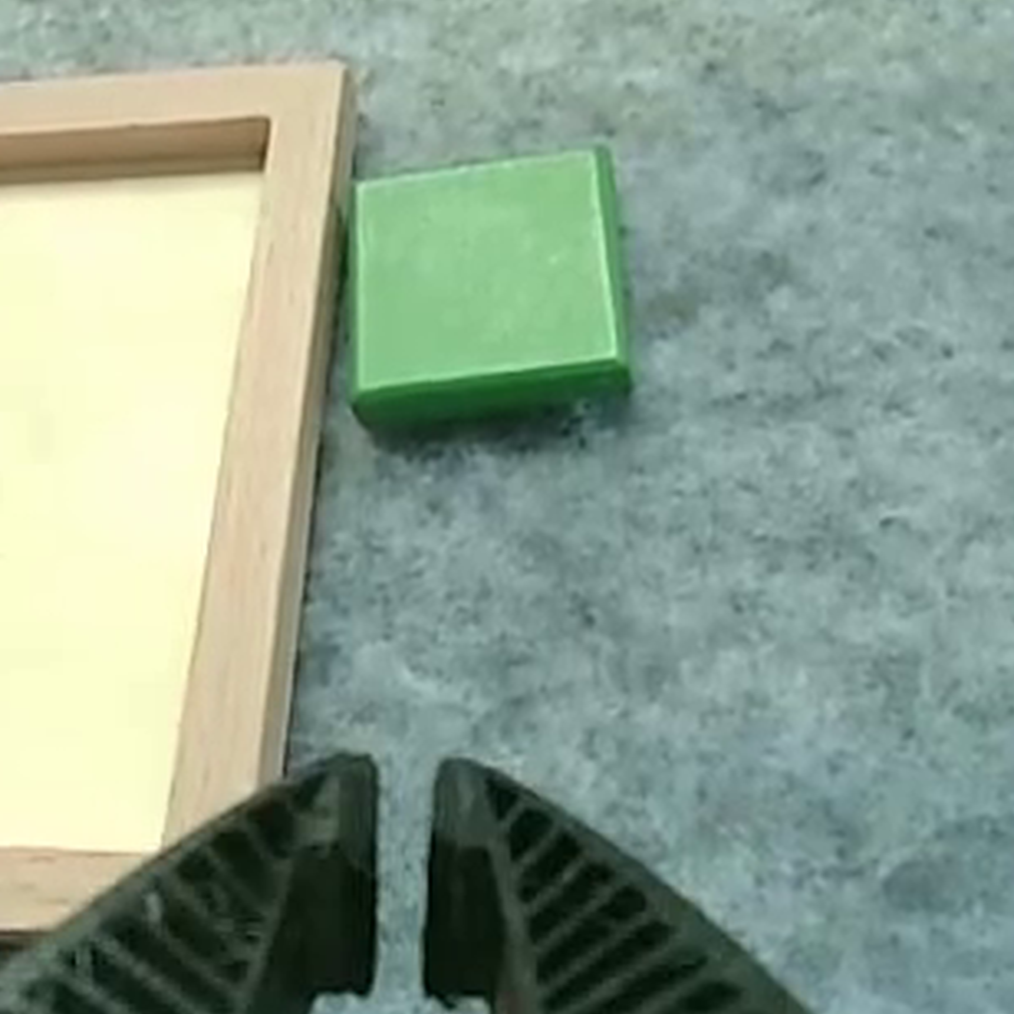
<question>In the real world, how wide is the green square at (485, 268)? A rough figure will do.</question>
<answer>The green square at (485, 268): about 3 cm.</answer>
